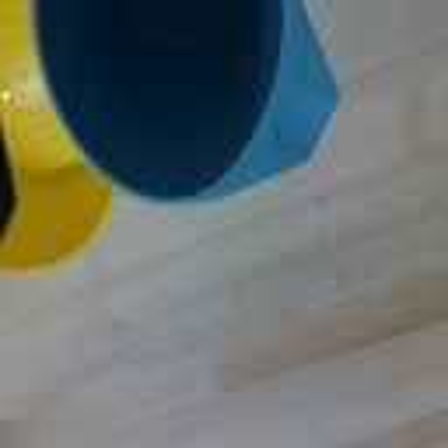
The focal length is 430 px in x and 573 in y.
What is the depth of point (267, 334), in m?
0.313
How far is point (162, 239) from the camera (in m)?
0.280
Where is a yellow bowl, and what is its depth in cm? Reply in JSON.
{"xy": [61, 204], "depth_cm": 24.1}
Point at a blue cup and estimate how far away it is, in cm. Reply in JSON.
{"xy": [183, 103], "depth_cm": 19.6}
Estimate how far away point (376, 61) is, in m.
0.238
